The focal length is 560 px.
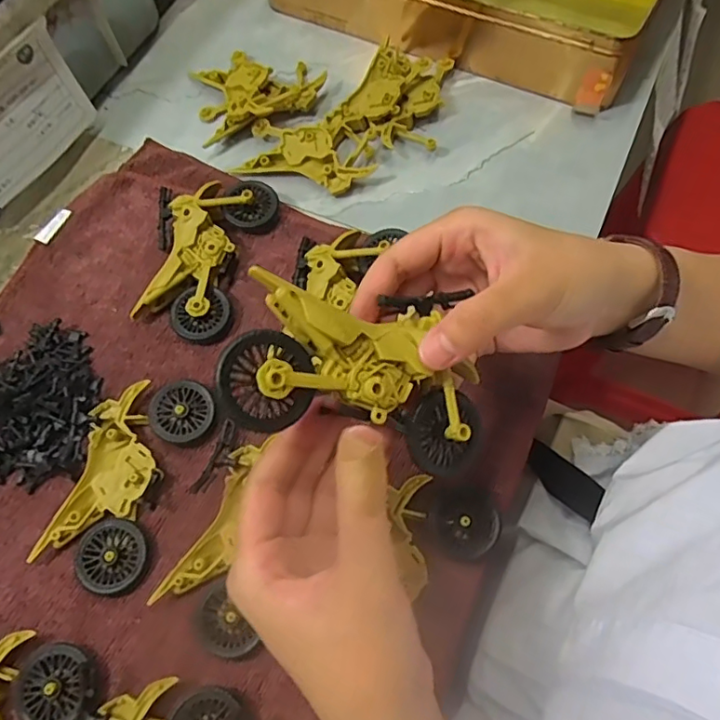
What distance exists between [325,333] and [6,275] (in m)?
0.285

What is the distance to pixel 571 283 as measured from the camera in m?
0.231

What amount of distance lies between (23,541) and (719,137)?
88.5cm

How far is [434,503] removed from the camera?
29.4 cm

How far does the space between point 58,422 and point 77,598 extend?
0.097m

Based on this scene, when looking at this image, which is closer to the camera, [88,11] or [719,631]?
[719,631]

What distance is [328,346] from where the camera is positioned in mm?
215

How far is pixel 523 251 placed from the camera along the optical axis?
238 millimetres

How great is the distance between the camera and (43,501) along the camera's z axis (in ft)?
1.021

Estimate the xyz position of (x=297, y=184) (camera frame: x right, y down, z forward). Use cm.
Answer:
(-4.4, -12.4, 39.6)

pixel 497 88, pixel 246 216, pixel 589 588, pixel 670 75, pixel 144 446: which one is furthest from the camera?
pixel 670 75

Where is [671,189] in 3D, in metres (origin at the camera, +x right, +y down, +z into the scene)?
(0.415, -0.228, 0.745)

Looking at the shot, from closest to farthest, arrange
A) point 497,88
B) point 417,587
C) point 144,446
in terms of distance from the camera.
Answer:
point 417,587 < point 144,446 < point 497,88

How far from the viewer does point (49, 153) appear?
39.2 cm

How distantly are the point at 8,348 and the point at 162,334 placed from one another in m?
0.095

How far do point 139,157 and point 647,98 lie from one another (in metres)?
0.376

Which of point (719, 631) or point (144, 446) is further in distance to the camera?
point (144, 446)

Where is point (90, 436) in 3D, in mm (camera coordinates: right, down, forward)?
(-152, 43, 315)

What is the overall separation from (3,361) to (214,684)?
226 mm

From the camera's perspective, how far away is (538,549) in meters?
0.358

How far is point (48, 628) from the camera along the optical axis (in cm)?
28.5

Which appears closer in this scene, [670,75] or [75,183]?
[75,183]

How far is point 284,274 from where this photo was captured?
0.365 m
